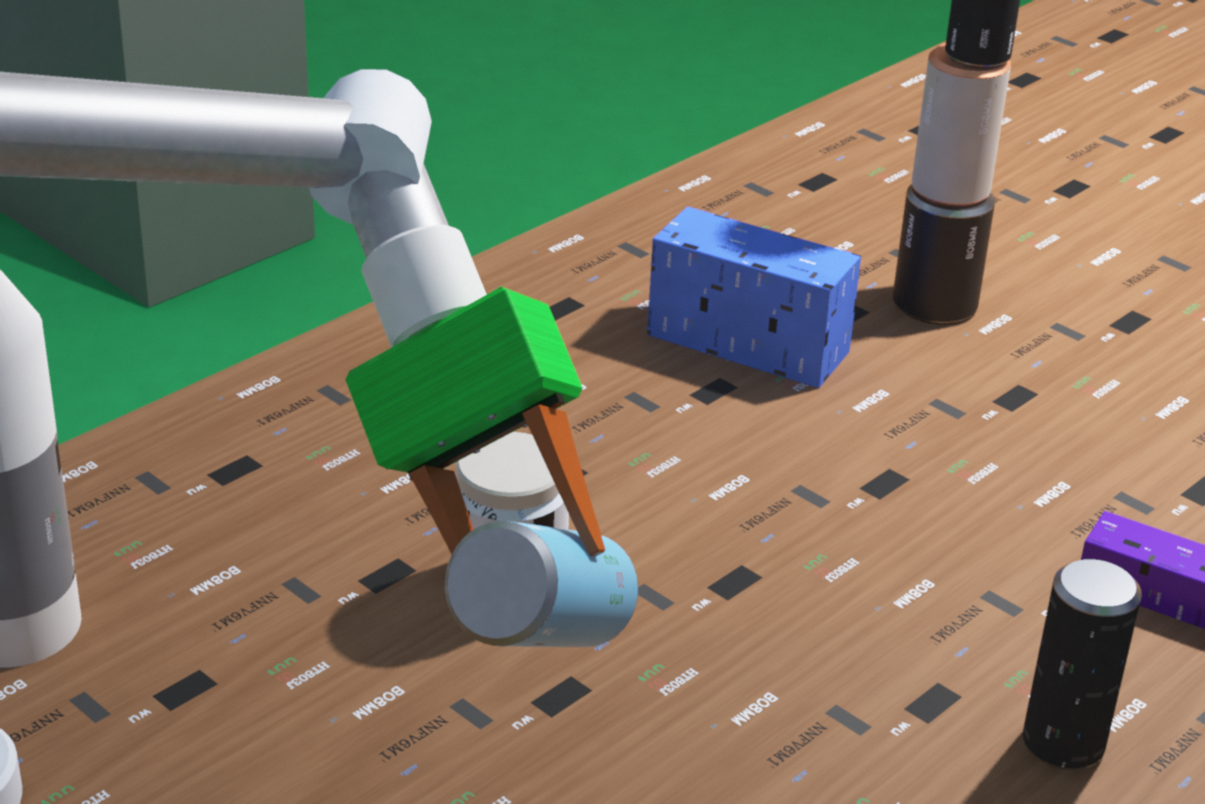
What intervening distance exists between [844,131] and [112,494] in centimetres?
88.3

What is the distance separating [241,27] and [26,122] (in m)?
1.942

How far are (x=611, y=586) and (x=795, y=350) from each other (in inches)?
21.83

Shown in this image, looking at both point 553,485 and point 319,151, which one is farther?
point 553,485

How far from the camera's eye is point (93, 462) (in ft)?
5.059

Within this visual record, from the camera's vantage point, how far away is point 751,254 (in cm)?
165.3

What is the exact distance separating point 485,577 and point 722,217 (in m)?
0.682

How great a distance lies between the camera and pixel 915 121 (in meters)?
2.082

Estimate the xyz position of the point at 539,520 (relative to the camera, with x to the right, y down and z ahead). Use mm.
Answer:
(-42, 79, 1369)

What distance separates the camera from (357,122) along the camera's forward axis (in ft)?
3.834

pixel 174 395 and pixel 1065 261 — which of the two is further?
pixel 1065 261

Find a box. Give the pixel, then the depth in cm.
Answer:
[752, 296], 165.1 cm

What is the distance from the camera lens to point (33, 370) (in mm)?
1254

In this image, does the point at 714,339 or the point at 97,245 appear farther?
the point at 97,245

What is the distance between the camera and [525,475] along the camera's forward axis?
4.500 ft

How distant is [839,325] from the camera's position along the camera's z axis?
1.662 m

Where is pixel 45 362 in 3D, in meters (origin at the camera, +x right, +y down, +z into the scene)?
(-0.345, -0.024, 1.273)

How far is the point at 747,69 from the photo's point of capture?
12.346 feet
